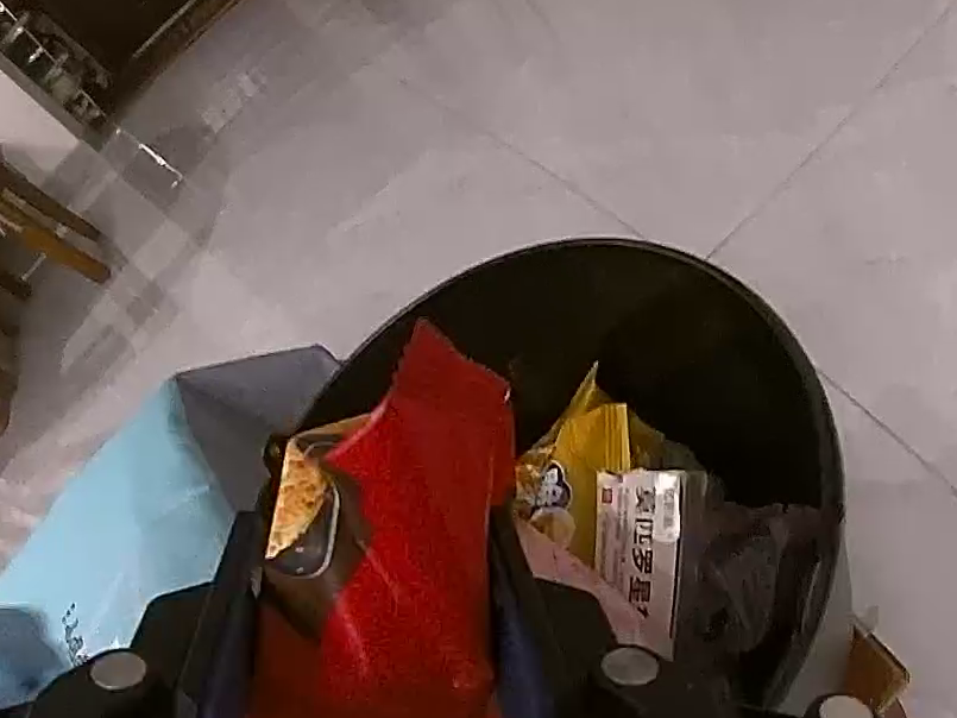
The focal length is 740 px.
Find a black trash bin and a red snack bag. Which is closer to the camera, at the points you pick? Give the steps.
Black trash bin: at (684, 342), depth ≈ 26.1 cm
Red snack bag: at (373, 622), depth ≈ 9.9 cm
Depths: 9.9 < 26.1
Closer to the camera: red snack bag
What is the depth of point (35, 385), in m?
1.700
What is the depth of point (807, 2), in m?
0.792
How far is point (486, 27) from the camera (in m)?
1.305
